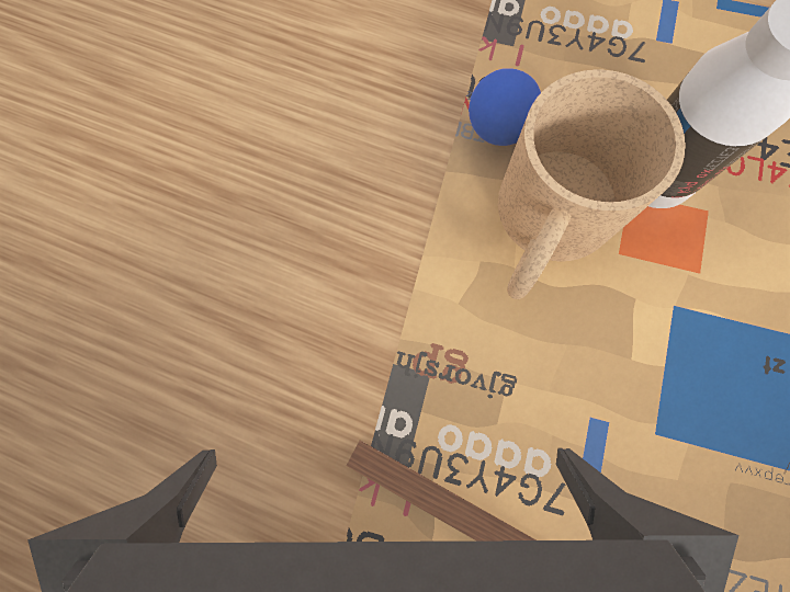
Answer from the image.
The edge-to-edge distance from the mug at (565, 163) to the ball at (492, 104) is 0.5 cm.
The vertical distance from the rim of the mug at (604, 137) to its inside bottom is 6.7 cm.
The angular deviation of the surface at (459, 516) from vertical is 90 deg.
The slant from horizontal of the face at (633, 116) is 90 deg.
